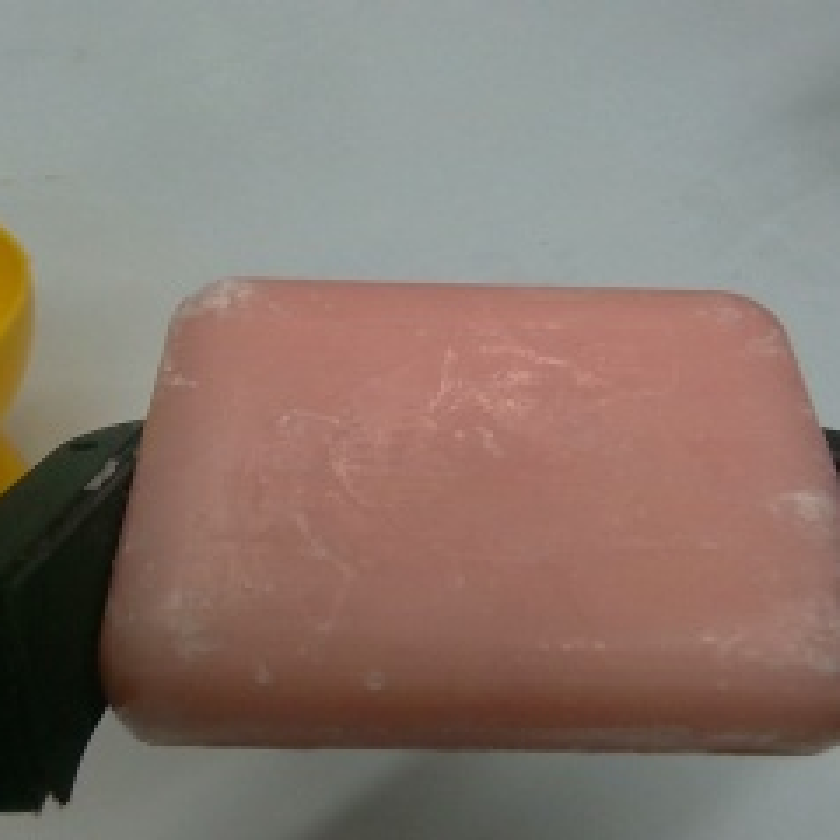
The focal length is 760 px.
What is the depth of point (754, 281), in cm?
22.7
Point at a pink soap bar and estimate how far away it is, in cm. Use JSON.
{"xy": [491, 537], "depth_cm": 7.3}
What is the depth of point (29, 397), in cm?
19.3
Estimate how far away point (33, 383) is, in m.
0.195
